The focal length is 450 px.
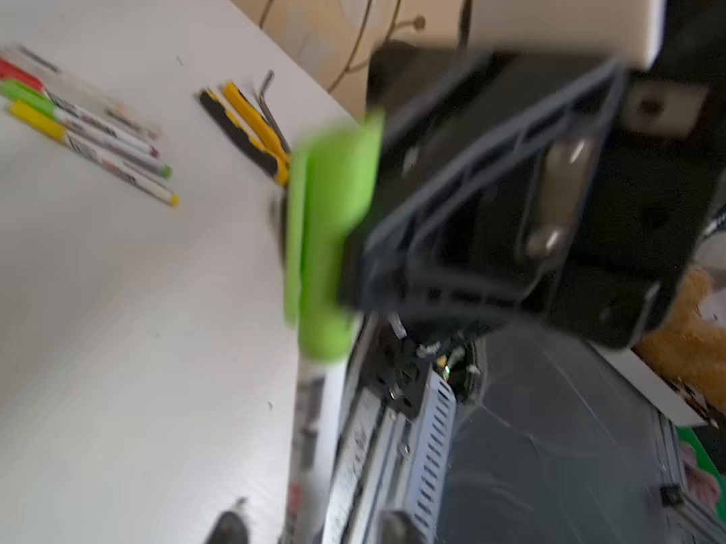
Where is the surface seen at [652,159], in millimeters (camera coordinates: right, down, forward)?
(71, -26, 122)

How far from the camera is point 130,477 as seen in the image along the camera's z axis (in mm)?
276

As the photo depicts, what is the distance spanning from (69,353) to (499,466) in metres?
0.42

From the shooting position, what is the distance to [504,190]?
0.12 meters

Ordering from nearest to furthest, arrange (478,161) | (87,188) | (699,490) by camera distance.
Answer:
(478,161) → (87,188) → (699,490)

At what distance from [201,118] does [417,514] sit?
0.42 metres

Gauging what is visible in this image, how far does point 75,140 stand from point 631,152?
0.39 m

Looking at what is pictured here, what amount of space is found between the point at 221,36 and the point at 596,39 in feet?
1.74

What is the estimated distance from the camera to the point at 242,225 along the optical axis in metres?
0.43

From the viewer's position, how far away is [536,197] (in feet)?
0.39

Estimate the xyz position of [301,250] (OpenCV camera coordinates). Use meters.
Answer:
(-0.011, -0.003, 0.079)

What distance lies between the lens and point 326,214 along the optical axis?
0.245ft

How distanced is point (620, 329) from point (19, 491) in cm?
30.5

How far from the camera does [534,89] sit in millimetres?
104

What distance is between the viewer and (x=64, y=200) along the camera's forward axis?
13.08 inches

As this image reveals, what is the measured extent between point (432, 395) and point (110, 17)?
0.50m

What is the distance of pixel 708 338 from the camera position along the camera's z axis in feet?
2.32

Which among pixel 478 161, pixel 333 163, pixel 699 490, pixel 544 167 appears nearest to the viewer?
pixel 333 163

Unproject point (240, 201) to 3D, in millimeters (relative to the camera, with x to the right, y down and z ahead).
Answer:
(-125, -65, 444)

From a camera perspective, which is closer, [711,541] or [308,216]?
[308,216]

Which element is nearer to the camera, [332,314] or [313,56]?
[332,314]

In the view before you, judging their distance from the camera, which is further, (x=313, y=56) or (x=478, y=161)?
(x=313, y=56)

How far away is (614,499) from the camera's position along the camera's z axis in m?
0.60
